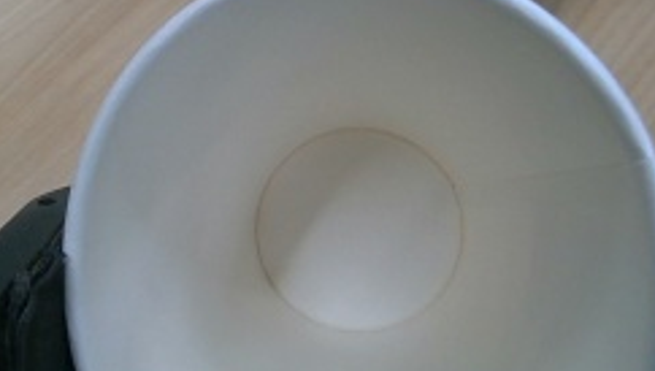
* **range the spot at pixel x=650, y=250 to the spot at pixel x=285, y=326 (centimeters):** 6.8
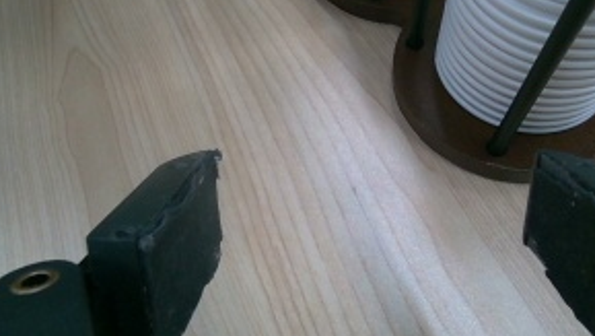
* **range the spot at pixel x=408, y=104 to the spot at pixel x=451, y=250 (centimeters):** 6.5
